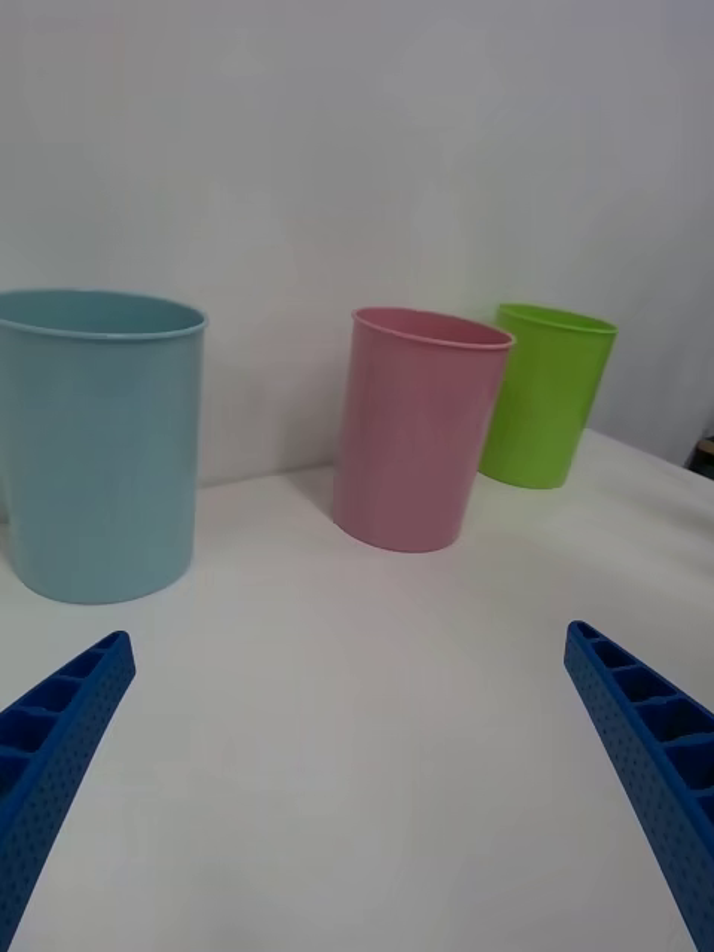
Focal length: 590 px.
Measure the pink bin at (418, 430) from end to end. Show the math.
Actual size ≈ 25.9 cm
Opposite edges: (401, 551), (435, 312)
Size in the image = sqrt((435 - 401)^2 + (551 - 312)^2) = 241 px
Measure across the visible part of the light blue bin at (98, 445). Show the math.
Actual size ≈ 24.6 cm
Opposite edges: (103, 292), (103, 604)
Size in the image = 604 - 292 = 312 px
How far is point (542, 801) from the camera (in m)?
0.351
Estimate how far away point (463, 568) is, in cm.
56.1
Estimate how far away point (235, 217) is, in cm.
53.3
